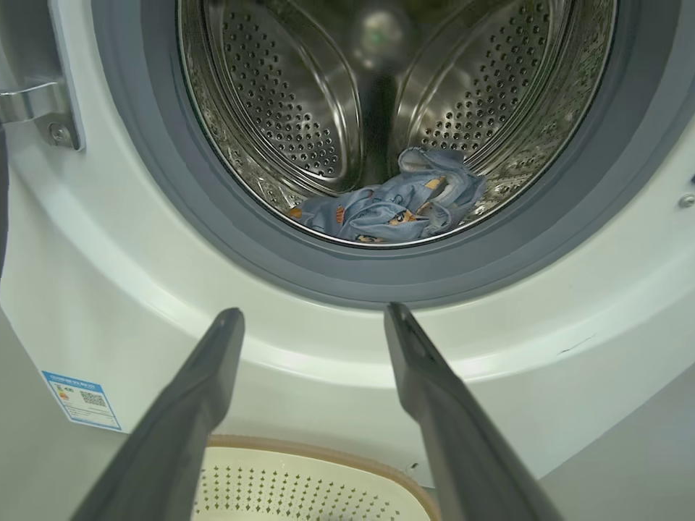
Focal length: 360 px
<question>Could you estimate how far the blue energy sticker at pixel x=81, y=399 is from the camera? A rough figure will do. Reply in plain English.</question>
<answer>The camera is 0.38 metres from the blue energy sticker at pixel x=81, y=399.</answer>
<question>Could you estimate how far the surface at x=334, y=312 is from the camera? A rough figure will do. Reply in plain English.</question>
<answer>The camera is 0.30 metres from the surface at x=334, y=312.</answer>
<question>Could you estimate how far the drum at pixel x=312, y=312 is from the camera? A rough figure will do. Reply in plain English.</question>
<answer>The camera is 0.30 metres from the drum at pixel x=312, y=312.</answer>
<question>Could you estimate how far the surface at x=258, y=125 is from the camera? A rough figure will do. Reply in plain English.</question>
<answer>The camera is 0.58 metres from the surface at x=258, y=125.</answer>
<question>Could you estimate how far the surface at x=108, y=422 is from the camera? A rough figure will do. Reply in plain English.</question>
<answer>The camera is 0.41 metres from the surface at x=108, y=422.</answer>
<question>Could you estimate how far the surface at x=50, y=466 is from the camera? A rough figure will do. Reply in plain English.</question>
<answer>The camera is 0.40 metres from the surface at x=50, y=466.</answer>
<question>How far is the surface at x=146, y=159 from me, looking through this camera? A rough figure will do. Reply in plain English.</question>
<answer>About 0.22 metres.</answer>
